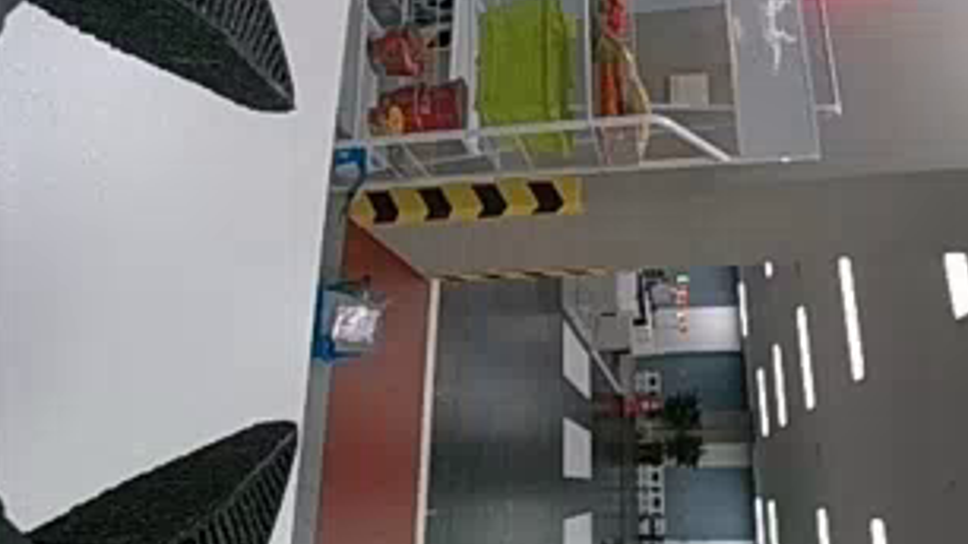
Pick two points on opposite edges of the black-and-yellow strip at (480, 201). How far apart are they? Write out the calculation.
Physical size ~ 80.3 cm
Edges: (352, 209), (579, 195)
Size in pixels = sqrt((579 - 352)**2 + (209 - 195)**2) = 227 px
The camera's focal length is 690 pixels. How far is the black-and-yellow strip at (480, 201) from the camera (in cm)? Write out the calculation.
Depth = focal length * physical size / size in pixels = 690 * 80.3 / 227 = 244.1 cm
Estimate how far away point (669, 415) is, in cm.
1224.1
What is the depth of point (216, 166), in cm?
42.7
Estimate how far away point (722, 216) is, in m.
2.369
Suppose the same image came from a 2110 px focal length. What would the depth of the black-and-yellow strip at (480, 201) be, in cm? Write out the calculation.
Depth = focal length * physical size / size in pixels = 2110 * 80.3 / 227 = 746.4 cm
